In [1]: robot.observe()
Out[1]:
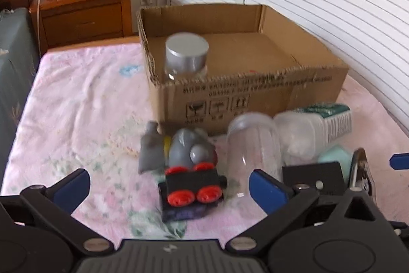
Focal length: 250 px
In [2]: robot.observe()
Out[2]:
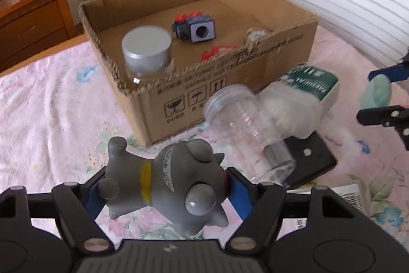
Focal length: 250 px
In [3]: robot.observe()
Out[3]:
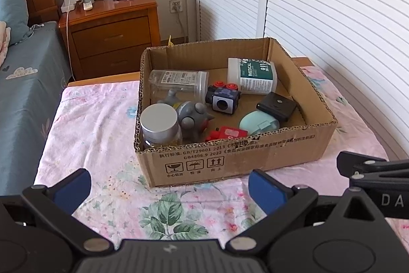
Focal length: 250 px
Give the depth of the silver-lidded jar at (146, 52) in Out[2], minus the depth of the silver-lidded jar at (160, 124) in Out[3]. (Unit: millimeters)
-73 mm
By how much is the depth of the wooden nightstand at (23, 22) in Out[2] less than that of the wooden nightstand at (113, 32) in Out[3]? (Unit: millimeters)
246 mm
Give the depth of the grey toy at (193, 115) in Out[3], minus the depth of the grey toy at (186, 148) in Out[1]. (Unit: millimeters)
120 mm
